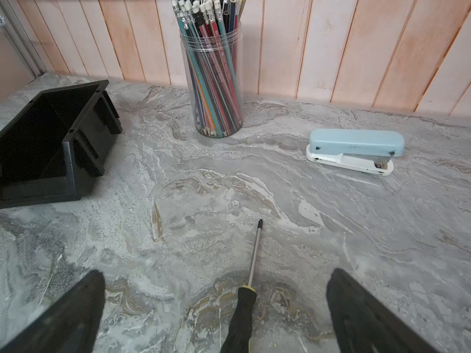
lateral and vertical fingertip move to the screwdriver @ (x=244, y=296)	Right by 2.9 cm / down by 11.6 cm.
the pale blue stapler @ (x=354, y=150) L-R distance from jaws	Right by 17.9 cm.
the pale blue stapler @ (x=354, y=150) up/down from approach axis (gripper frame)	Down by 4.4 cm.
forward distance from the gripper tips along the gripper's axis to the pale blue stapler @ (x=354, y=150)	19.6 cm.
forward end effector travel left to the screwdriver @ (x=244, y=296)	6.8 cm.
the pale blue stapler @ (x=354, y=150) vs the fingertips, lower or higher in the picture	Higher.
